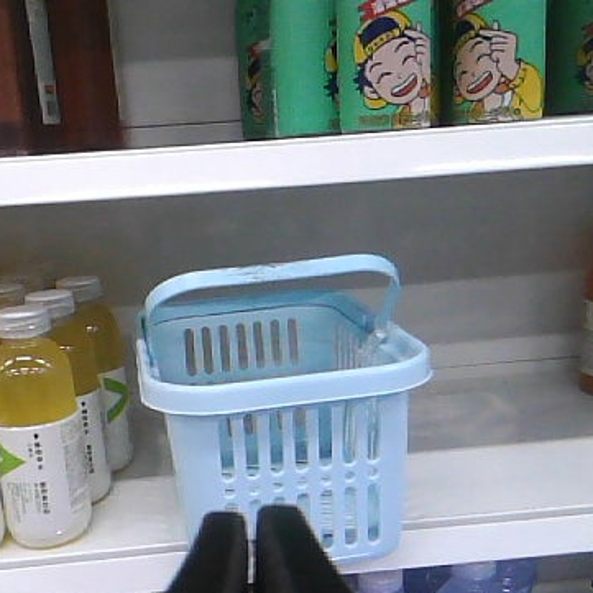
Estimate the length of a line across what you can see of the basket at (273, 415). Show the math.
Actual size: about 15.9 cm
Endpoints: (167, 427), (406, 401)
Size in the image = sqrt((406 - 167)^2 + (427 - 401)^2) = 240 px
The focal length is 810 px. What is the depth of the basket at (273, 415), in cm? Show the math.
Depth = focal length * actual size / size in the image = 810 * 15.9 / 240 = 53.7 cm
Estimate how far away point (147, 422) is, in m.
0.88
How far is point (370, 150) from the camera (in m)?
0.54
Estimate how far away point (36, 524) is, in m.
0.62
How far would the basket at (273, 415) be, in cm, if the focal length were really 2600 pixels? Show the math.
Depth = focal length * actual size / size in the image = 2600 * 15.9 / 240 = 172.2 cm
